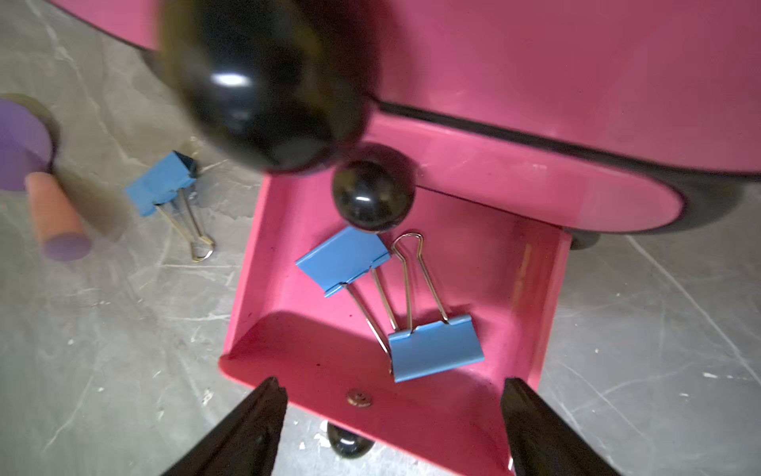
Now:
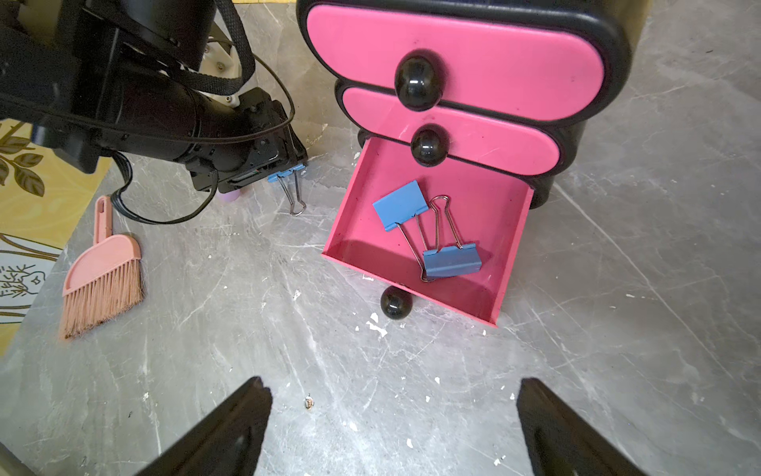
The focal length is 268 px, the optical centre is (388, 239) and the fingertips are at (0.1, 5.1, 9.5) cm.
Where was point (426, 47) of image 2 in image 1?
out of view
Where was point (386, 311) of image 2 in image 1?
[335, 447]
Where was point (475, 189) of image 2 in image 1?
[465, 220]
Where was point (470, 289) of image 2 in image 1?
[465, 386]
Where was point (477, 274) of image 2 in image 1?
[476, 364]
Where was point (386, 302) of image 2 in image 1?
[334, 436]
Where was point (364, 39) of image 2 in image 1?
out of view
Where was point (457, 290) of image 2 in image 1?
[446, 388]
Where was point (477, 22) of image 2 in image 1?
out of view
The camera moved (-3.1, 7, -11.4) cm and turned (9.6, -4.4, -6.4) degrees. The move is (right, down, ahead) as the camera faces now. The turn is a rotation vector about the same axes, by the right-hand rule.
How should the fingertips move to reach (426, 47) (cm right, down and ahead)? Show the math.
In image 1: out of view, so can't triangulate
Estimated depth ≈ 14.6 cm
Right of the camera ≈ 2.1 cm
Down from the camera ≈ -9.8 cm
Offset = (right, down, depth) - fingertips = (2.1, -9.8, 14.6) - (0.1, 5.1, 9.5) = (2.0, -14.9, 5.1) cm
Would the fingertips close on that exact spot? no
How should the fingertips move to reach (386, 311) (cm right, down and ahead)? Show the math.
In image 1: (335, 447)
Lens distortion: small
Without the rotation = (335, 447) rotated by (-9.6, 4.4, 6.4) degrees = (321, 518)
Shift in y = 518 - 311 = 207 px
Pixels from centre = 518 - 239 = 279 px
Depth = (focal length * move down - pixels from centre * move ahead) / shift = (268 * 7 - 279 * (-11.4)) / 207 = (1876 - (-3180.6)) / 207 = 5056.6 / 207 = 24.4 cm
Right of the camera ≈ -0.1 cm
Down from the camera ≈ 6.1 cm
Offset = (right, down, depth) - fingertips = (-0.1, 6.1, 24.4) - (0.1, 5.1, 9.5) = (-0.2, 1.0, 14.9) cm
Would the fingertips close on that exact spot? no
